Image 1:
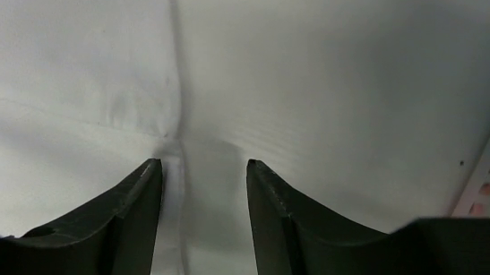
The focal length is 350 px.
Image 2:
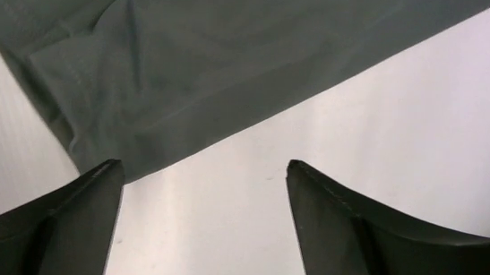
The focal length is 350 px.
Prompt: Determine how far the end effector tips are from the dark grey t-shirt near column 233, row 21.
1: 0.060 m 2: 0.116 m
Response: 2

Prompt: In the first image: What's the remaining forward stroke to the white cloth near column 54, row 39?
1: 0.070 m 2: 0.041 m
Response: 2

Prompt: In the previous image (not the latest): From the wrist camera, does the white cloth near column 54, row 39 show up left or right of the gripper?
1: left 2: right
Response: 1

